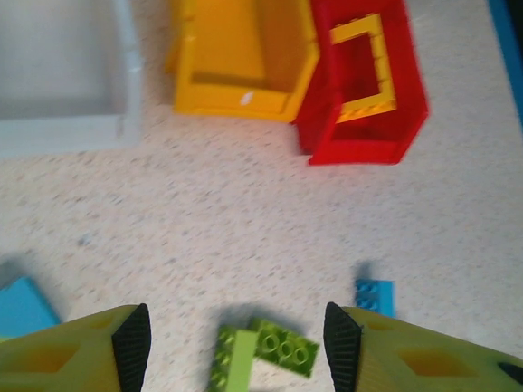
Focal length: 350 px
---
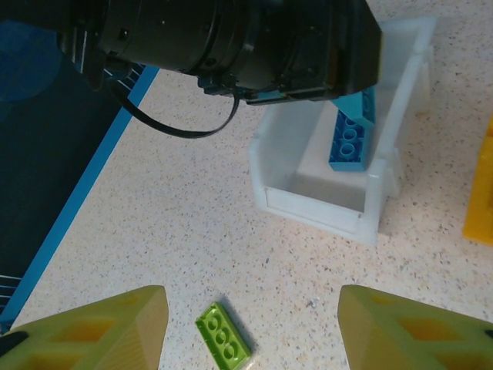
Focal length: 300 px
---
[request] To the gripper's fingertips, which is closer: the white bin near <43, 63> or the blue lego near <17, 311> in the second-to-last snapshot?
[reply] The blue lego
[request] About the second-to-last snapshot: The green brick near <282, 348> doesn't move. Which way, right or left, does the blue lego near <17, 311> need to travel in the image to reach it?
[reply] Right
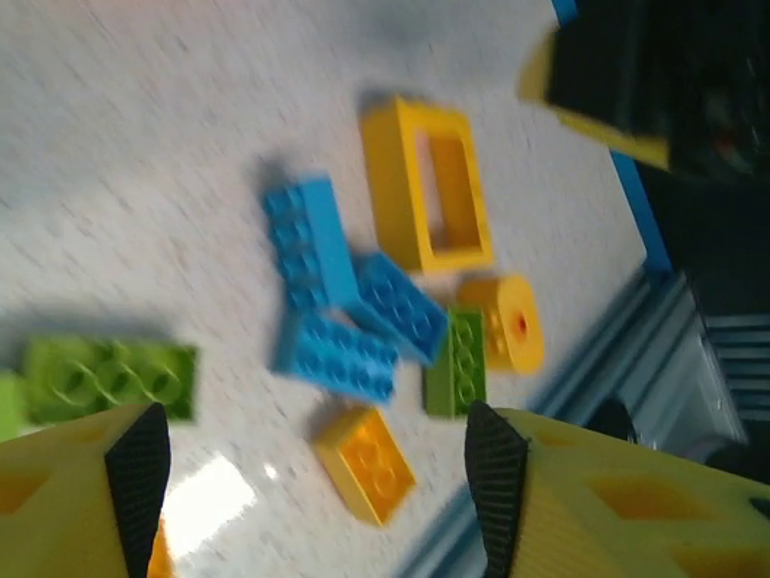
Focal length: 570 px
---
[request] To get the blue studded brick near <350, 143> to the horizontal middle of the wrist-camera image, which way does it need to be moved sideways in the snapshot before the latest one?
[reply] Left
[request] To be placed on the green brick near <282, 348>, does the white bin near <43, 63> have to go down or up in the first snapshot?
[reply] Down
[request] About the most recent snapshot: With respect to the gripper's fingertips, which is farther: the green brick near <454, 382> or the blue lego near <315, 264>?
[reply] The green brick
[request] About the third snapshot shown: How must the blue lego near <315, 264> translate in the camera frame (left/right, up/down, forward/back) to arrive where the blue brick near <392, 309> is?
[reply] Right 4.1 cm; down 2.6 cm; forward 3.5 cm
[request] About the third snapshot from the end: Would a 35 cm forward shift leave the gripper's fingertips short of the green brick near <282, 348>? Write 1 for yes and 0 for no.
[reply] 0
